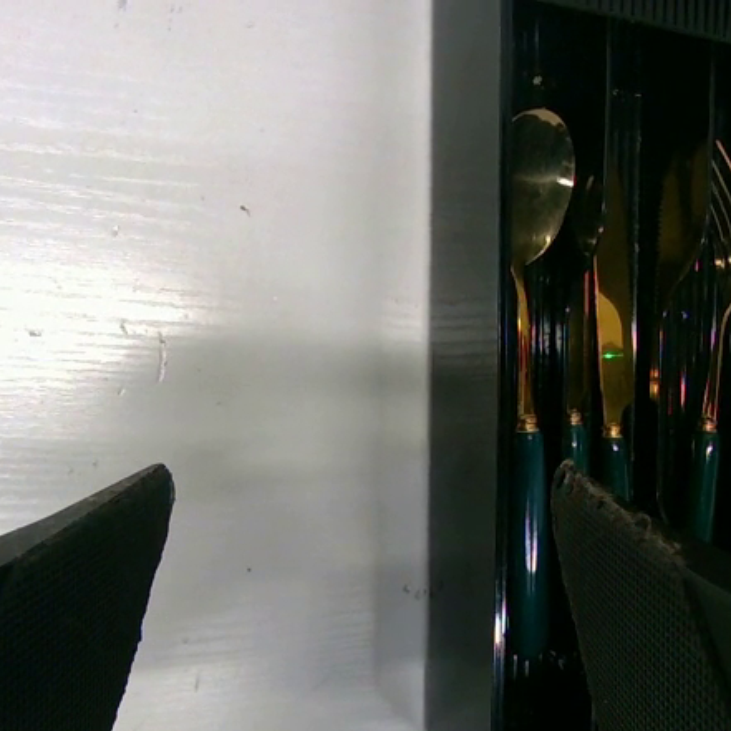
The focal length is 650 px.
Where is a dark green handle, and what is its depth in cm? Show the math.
Position in the image: (529, 531)
Edge pixels: (527, 660), (534, 432)
Span in the image = √((534 − 527)² + (660 − 432)²) = 228 px
Actual span ≈ 8.1 cm
Depth = focal length × actual span ÷ span in the image = 650 × 8.1 ÷ 228 = 23.1 cm
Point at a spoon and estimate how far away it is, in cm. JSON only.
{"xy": [544, 161], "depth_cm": 20.1}
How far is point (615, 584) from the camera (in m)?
0.103
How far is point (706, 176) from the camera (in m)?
0.237
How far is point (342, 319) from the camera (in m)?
0.218
